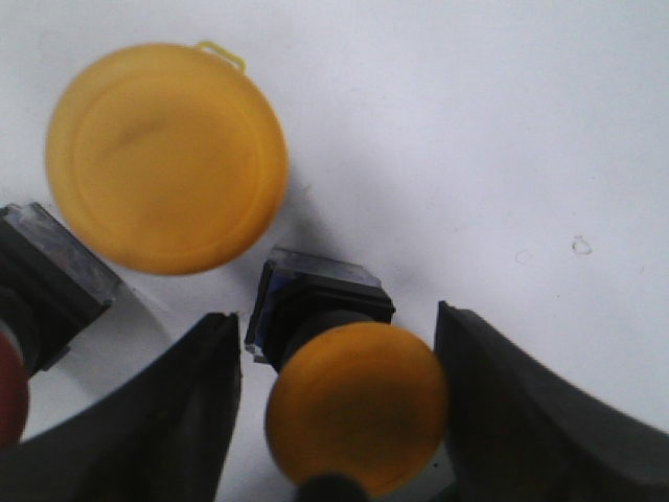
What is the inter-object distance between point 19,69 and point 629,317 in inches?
8.85

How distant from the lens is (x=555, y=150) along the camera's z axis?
180mm

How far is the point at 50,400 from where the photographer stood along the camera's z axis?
160 mm

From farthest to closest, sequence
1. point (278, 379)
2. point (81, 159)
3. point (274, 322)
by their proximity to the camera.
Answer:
point (274, 322) > point (278, 379) > point (81, 159)

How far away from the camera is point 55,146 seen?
0.08m

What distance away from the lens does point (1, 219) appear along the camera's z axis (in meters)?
0.12

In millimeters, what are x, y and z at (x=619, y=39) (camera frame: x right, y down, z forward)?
(97, -64, 177)

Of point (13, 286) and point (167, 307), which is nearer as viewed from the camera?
point (13, 286)

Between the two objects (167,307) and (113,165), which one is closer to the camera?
(113,165)

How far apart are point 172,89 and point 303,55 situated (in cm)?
8.2

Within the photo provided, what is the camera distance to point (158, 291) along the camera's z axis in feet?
0.53

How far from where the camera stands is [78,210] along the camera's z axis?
82 millimetres

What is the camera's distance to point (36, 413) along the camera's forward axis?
0.526 feet

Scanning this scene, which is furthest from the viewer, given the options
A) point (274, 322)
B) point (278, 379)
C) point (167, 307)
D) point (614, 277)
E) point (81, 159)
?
point (614, 277)

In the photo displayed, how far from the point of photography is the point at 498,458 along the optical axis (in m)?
0.09

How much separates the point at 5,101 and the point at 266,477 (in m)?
0.14

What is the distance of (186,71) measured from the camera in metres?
0.08

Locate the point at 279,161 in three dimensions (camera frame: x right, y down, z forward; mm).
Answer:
(-10, -11, 88)

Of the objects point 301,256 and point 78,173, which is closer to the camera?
point 78,173

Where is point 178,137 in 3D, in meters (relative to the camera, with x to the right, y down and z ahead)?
(-0.025, -0.014, 0.083)

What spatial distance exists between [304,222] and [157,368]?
8.1 cm

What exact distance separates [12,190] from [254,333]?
0.261 ft

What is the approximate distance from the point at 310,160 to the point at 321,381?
3.20 inches
